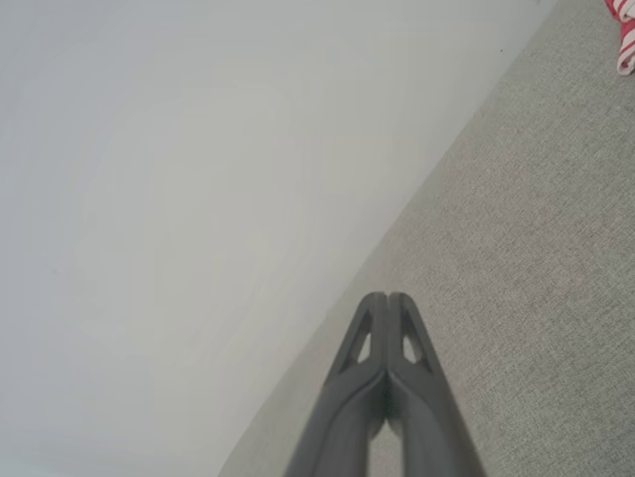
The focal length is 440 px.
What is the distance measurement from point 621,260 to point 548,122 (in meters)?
0.112

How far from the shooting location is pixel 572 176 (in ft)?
0.674

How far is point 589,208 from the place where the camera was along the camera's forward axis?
0.187 meters

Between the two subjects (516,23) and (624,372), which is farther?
(516,23)

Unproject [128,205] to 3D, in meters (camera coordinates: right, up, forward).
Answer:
(-0.213, 0.037, 0.541)

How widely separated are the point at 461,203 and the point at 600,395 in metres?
0.169

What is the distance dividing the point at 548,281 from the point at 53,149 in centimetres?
49.7

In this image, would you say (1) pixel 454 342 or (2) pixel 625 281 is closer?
(2) pixel 625 281

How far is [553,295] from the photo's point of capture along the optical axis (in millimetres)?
188

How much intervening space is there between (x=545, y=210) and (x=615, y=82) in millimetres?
75

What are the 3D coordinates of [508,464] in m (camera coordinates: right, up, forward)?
(0.079, -0.095, 0.177)

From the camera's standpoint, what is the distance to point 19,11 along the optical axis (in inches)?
17.01

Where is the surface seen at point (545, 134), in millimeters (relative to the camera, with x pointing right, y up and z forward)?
(132, 60, 241)

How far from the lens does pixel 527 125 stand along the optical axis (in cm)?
26.2

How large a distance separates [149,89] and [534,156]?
39.5 centimetres

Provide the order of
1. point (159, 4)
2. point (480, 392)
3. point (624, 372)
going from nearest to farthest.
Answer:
point (624, 372), point (480, 392), point (159, 4)

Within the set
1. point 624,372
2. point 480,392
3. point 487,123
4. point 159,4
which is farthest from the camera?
point 159,4

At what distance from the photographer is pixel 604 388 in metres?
0.150

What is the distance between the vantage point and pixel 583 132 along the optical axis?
21.1cm

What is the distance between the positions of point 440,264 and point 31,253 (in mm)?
481

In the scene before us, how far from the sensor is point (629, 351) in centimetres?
14.7

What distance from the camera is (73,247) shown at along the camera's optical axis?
558mm

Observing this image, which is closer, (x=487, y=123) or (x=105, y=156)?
(x=487, y=123)
